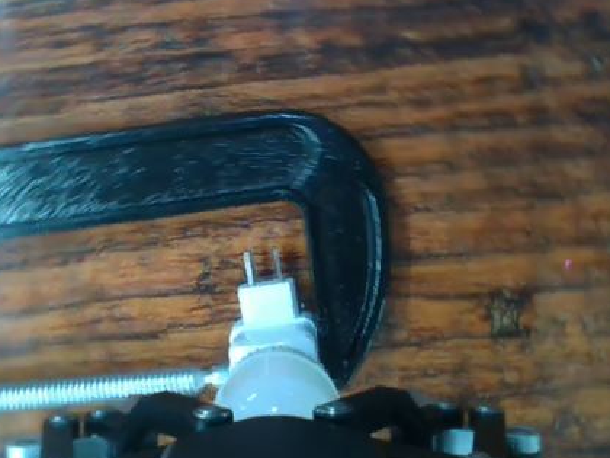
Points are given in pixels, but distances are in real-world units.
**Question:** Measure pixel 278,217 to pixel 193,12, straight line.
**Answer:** approx. 11.5 cm

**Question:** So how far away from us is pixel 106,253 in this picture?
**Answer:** approx. 34.8 cm

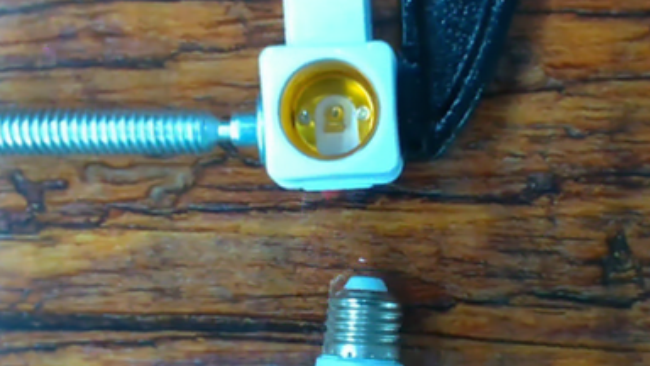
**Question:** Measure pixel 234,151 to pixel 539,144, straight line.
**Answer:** approx. 10.5 cm

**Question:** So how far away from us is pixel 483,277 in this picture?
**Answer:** approx. 26.6 cm

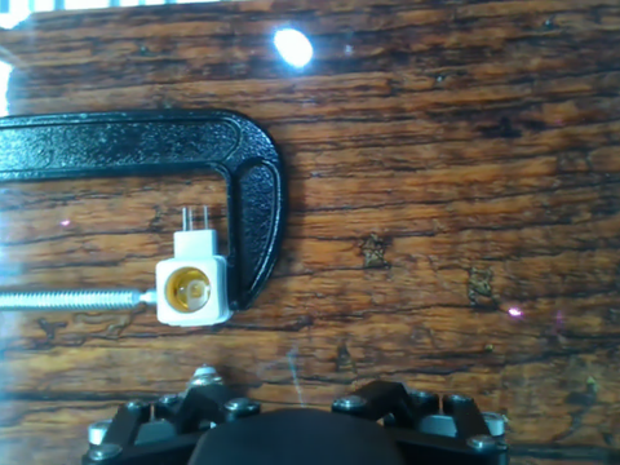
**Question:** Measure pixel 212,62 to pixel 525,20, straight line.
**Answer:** approx. 22.4 cm

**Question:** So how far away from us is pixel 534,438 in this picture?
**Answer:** approx. 40.7 cm

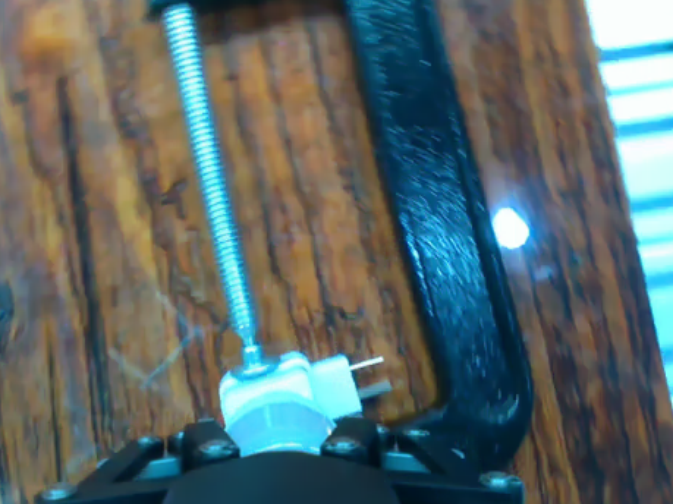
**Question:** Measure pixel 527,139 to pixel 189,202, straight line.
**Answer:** approx. 17.4 cm

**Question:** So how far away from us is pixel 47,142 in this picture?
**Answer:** approx. 32.5 cm

